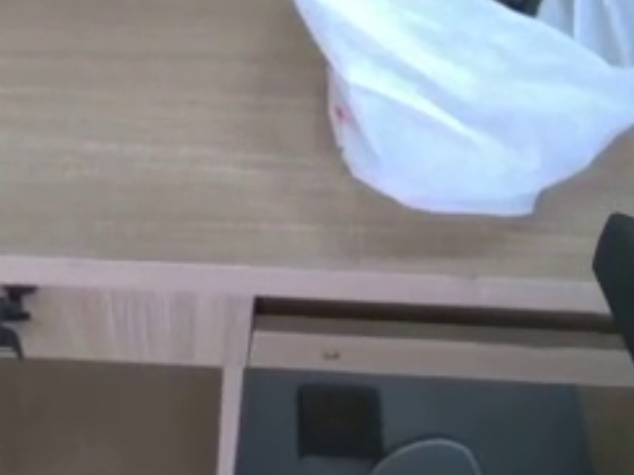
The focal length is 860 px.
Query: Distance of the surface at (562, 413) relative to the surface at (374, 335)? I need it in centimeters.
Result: approximately 78.1cm
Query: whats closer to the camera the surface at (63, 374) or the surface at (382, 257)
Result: the surface at (382, 257)
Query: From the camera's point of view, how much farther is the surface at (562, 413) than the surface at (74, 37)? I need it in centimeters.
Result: approximately 69.5cm
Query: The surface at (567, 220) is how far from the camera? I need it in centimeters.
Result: approximately 53.5cm
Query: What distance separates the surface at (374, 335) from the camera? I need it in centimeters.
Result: approximately 57.4cm
